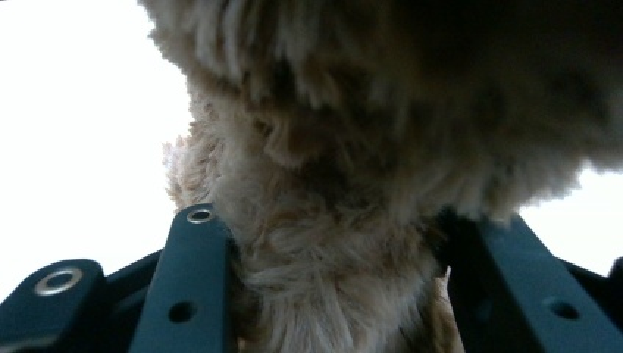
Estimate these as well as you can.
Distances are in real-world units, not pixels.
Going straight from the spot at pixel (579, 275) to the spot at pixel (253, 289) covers 7 cm.
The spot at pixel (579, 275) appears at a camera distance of 6 cm.
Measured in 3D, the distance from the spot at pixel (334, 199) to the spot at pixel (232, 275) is 3 cm.
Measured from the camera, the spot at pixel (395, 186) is 6 cm away.
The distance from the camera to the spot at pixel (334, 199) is 7 cm.
